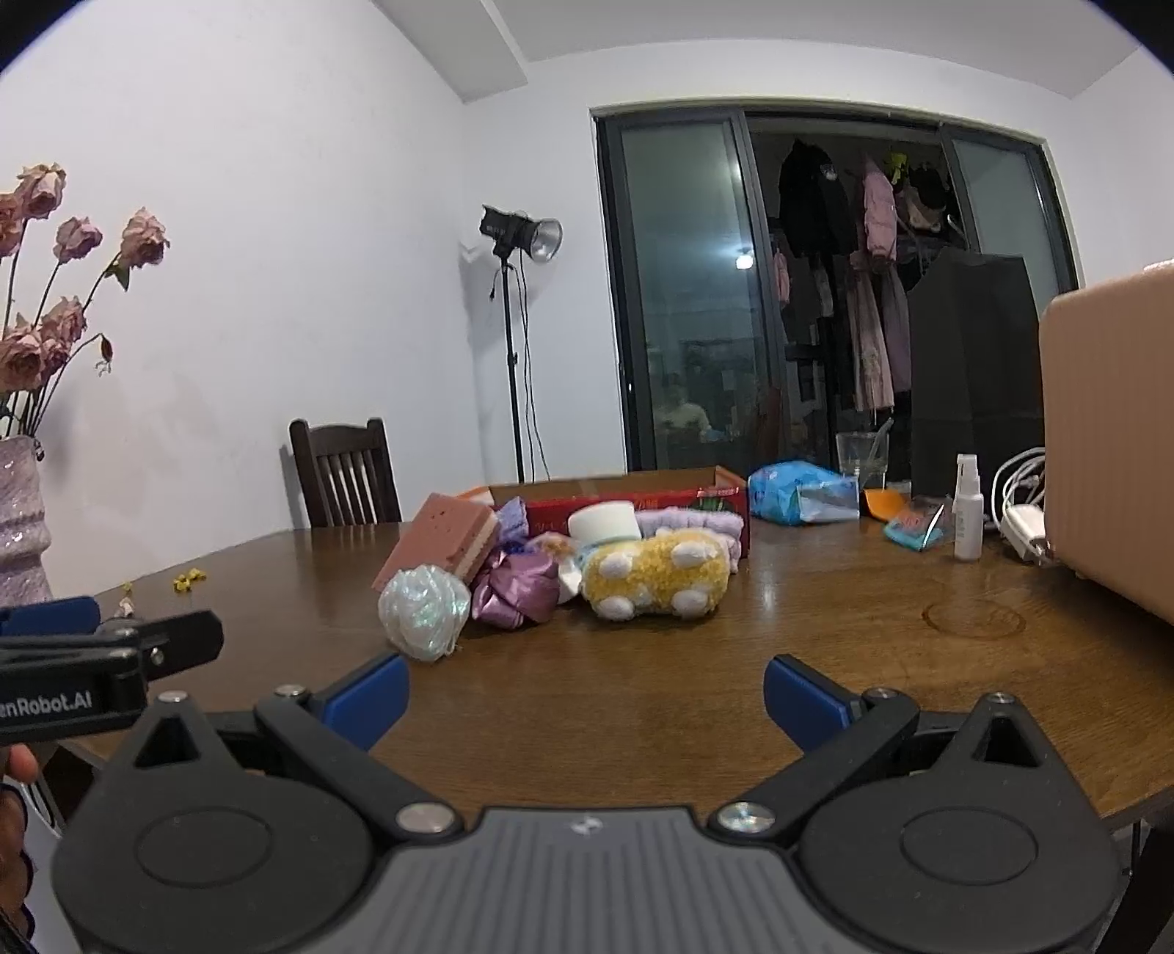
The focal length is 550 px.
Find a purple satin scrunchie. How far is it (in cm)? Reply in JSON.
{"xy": [515, 588], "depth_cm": 37.6}
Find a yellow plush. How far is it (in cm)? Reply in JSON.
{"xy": [674, 571], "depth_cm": 35.4}
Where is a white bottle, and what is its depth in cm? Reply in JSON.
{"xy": [968, 494], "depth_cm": 40.7}
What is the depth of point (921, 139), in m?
1.73
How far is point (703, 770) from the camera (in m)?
0.20
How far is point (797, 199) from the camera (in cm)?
234.0
